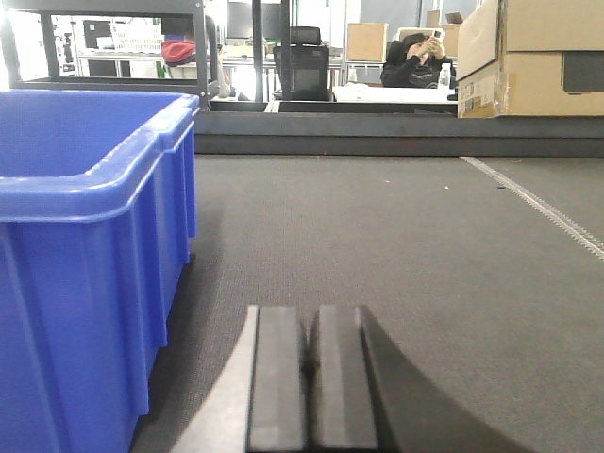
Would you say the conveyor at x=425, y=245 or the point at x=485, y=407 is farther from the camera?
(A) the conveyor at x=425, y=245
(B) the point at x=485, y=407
(A)

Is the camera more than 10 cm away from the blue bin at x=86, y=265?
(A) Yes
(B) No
(A)

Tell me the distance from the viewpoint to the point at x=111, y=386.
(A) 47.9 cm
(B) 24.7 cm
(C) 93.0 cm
(B)

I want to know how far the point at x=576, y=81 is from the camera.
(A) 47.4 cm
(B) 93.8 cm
(B)

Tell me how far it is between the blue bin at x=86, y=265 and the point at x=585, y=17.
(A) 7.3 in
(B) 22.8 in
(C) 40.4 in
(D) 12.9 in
(C)

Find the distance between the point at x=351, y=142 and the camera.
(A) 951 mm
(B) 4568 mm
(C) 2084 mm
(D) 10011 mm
(A)

